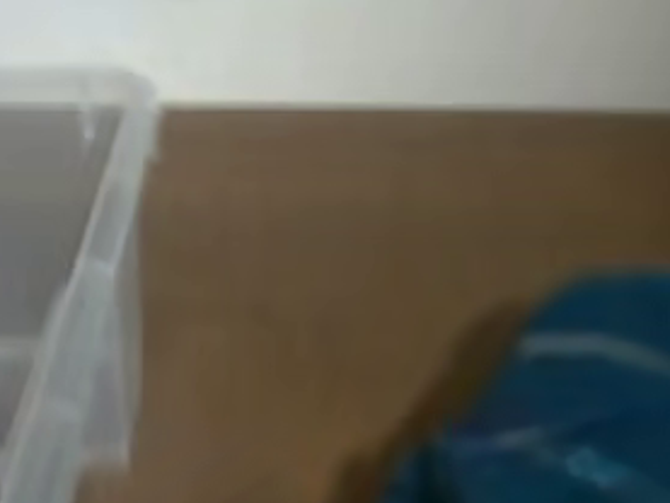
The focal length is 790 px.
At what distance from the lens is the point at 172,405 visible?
0.348 metres

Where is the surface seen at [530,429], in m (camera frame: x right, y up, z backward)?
(0.062, -0.056, -0.254)

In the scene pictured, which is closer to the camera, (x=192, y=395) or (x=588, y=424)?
(x=588, y=424)

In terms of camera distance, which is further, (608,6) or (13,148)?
(608,6)

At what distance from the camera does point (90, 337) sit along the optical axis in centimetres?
18.1

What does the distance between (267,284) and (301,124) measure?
0.202m

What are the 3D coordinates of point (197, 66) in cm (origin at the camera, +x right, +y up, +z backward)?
(-10.7, 14.3, -59.8)

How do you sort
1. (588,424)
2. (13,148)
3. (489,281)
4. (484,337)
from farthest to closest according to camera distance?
(489,281), (484,337), (13,148), (588,424)

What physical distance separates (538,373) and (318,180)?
27.5cm

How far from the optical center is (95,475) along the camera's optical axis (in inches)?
12.36

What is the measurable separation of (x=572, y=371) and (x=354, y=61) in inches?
14.99

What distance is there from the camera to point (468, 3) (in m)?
0.576

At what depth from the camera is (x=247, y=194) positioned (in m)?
0.504

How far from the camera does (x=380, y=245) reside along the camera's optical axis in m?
0.462

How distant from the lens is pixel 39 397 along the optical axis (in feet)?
0.542

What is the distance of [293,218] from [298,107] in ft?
0.539

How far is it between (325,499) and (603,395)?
0.116 m

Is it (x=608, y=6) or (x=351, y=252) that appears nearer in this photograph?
(x=351, y=252)

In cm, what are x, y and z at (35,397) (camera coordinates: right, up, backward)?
(-6.5, -3.1, -16.6)

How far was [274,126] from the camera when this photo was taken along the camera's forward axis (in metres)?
0.588

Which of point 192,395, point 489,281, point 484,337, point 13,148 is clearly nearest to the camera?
point 13,148

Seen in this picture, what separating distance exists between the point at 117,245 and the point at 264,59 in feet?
1.341

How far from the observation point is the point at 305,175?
1.734 ft
